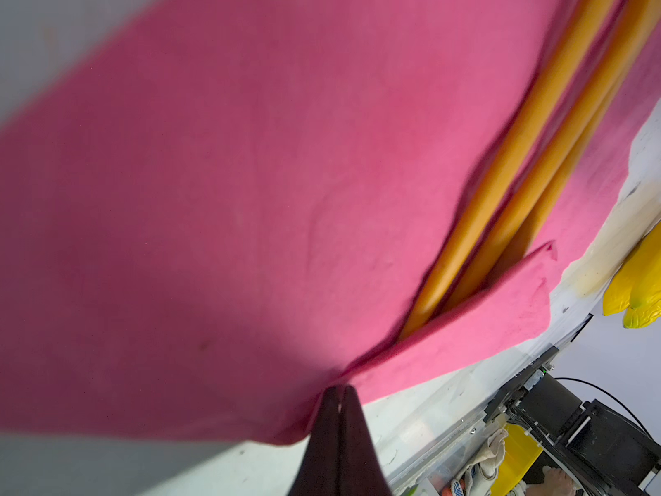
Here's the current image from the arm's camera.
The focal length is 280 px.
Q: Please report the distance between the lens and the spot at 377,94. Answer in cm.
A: 4 cm
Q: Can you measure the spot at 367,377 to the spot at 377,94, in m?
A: 0.08 m
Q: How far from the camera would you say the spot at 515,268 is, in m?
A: 0.09 m
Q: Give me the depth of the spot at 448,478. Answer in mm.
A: 557 mm
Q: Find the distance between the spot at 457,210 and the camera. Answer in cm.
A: 7 cm
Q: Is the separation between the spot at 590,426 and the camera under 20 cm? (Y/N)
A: N
